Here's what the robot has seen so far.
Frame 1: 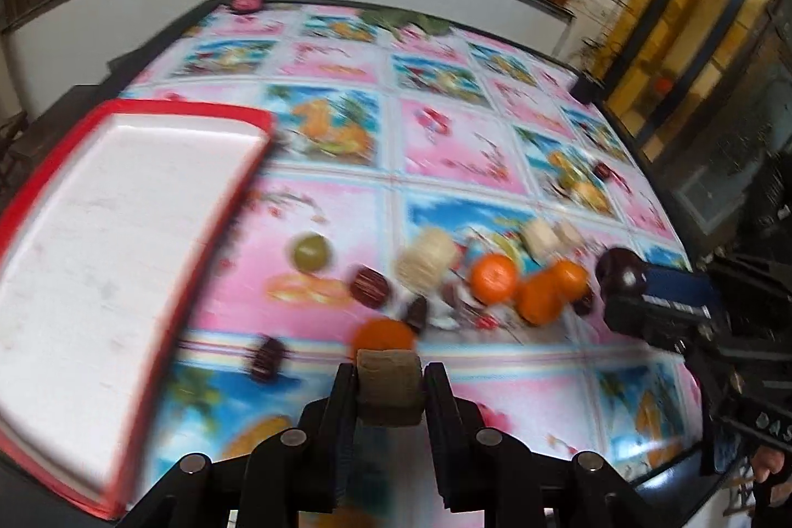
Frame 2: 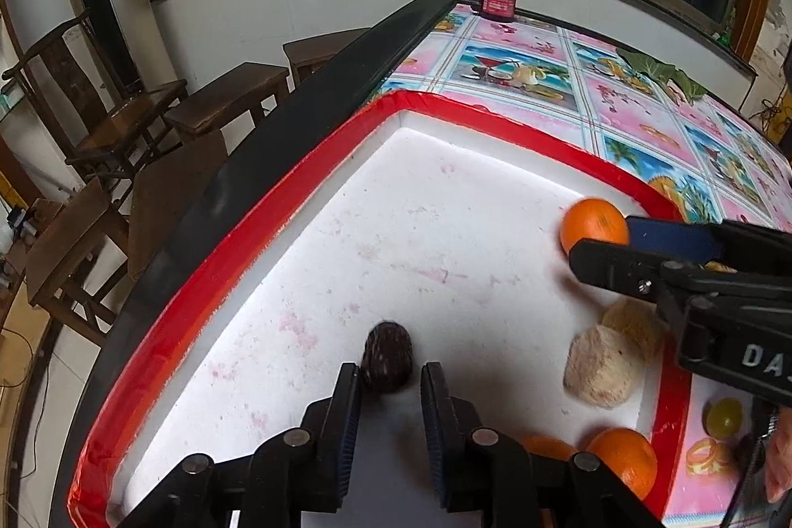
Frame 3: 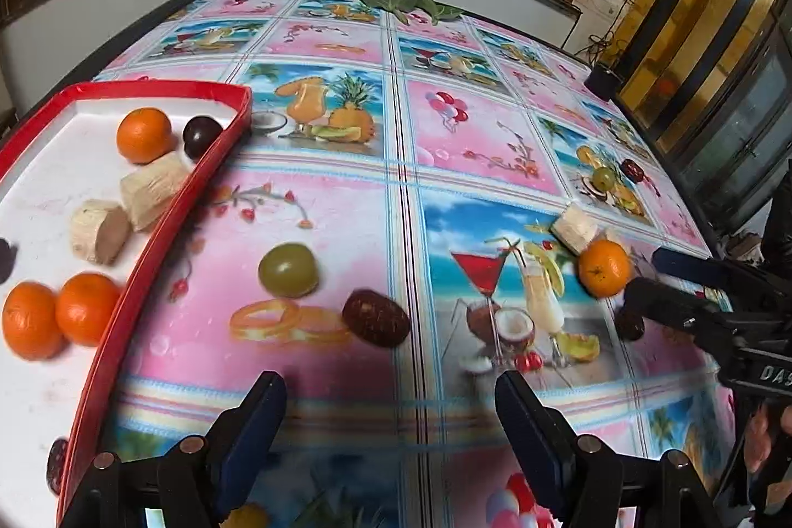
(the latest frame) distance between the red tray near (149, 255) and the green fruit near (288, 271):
6.1cm
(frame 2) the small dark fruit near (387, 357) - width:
1.9cm
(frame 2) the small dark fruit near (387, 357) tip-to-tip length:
2.7cm
